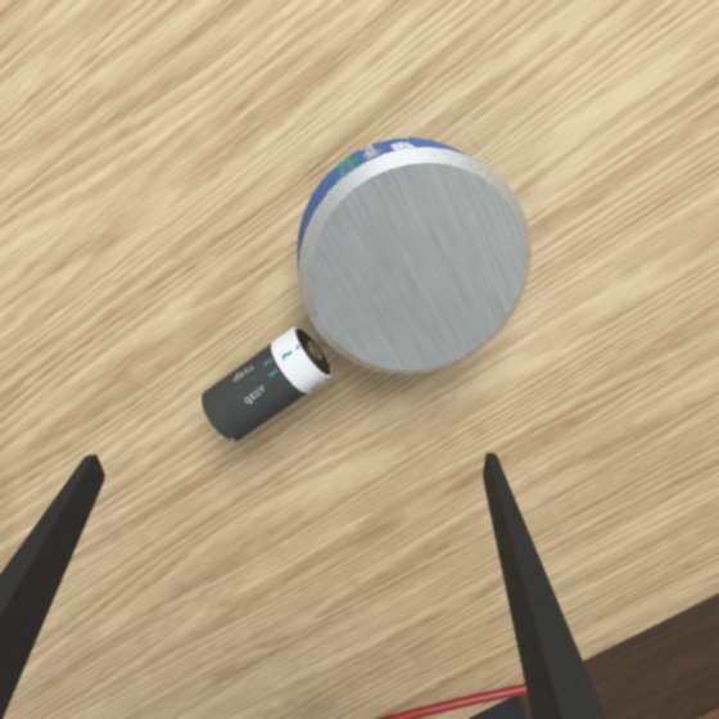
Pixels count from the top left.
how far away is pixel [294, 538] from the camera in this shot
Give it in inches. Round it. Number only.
12
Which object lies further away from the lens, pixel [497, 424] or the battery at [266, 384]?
pixel [497, 424]
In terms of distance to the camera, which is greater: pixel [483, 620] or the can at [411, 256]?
pixel [483, 620]
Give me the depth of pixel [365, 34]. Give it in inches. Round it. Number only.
8
